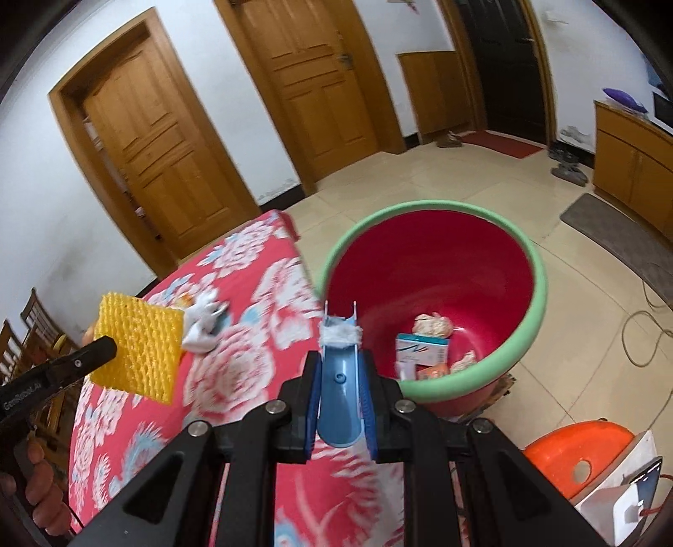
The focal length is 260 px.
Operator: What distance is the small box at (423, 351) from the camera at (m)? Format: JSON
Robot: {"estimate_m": 0.40}
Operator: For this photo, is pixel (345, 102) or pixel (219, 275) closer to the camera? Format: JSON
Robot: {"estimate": "pixel (219, 275)"}
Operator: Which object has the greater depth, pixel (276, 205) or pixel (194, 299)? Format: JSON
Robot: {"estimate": "pixel (276, 205)"}
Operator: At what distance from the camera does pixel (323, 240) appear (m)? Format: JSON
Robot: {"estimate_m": 1.38}
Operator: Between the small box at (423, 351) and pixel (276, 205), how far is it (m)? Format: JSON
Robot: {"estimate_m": 1.72}
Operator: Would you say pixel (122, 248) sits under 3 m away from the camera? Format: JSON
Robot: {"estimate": true}
